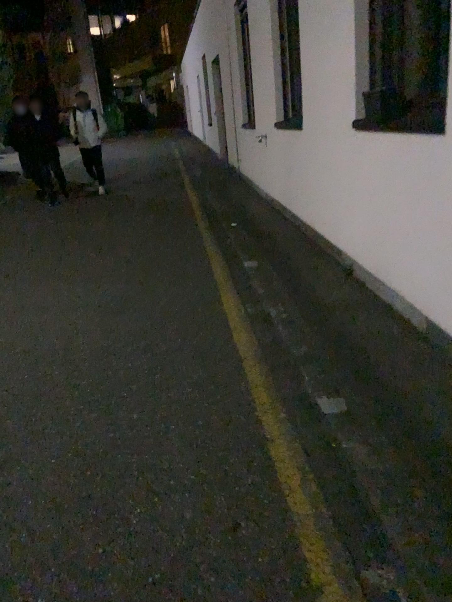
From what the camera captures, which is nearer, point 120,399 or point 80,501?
point 80,501

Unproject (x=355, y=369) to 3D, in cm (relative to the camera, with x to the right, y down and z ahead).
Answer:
(65, 37, 250)

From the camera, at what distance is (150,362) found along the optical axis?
286 centimetres

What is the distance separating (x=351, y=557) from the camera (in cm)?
156

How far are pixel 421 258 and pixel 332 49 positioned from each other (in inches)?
76.2

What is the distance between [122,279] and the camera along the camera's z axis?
4.23 metres

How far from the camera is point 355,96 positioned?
10.7 ft

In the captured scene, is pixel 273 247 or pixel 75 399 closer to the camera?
pixel 75 399

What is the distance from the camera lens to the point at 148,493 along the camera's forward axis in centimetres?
188

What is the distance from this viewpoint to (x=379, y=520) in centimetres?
166

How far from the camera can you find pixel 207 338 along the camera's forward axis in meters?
3.10

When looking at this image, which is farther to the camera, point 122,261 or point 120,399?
point 122,261

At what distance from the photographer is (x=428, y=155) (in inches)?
98.7

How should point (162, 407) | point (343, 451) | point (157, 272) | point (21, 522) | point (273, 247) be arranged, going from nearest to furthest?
point (21, 522) < point (343, 451) < point (162, 407) < point (157, 272) < point (273, 247)

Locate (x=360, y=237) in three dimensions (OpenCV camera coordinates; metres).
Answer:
(0.97, -0.41, 3.60)

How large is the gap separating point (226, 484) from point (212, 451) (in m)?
0.21

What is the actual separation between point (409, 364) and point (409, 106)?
1487mm

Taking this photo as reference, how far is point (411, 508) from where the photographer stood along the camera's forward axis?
1664 millimetres

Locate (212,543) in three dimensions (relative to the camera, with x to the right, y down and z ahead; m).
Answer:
(-0.04, 0.82, 1.65)

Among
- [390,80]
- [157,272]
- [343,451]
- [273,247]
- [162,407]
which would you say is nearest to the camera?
[343,451]

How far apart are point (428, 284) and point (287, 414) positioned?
1.07 metres

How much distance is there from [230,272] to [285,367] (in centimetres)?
163

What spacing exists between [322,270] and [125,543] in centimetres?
270
